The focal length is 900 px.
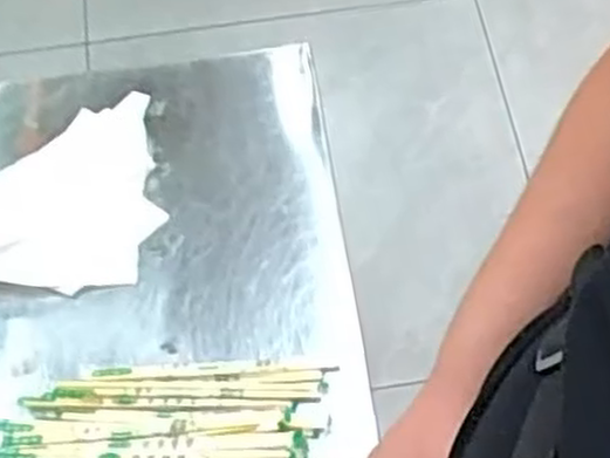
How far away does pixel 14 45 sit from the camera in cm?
215.5

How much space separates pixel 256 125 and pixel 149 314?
0.198 metres

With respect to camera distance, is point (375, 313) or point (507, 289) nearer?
point (507, 289)

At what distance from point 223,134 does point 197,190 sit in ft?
0.197

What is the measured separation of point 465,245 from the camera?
66.05 inches

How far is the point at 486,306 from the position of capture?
0.480 metres

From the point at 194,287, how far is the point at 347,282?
0.124 metres

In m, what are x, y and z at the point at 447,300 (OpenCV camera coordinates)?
(0.264, 0.132, 1.655)

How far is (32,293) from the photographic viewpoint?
729 mm

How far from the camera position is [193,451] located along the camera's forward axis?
0.650 m

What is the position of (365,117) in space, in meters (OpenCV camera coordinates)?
(0.120, -0.220, 1.768)

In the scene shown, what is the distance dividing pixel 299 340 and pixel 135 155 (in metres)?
0.225

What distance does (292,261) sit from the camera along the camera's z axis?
746 millimetres

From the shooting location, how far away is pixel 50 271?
2.423ft

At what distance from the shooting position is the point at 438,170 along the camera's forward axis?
67.03 inches

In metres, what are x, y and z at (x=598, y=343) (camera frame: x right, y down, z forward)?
(0.102, 0.040, 0.309)

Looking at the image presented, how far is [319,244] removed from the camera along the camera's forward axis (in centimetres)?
75.8

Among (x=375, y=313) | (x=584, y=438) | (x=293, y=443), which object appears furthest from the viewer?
(x=375, y=313)

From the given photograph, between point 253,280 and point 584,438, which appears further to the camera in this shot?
point 253,280

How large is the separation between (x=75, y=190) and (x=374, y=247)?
0.897 metres

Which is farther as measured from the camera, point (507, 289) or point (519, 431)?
point (507, 289)

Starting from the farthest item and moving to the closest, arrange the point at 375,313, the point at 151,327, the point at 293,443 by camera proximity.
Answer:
the point at 375,313 > the point at 151,327 > the point at 293,443

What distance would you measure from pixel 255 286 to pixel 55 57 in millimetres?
1549
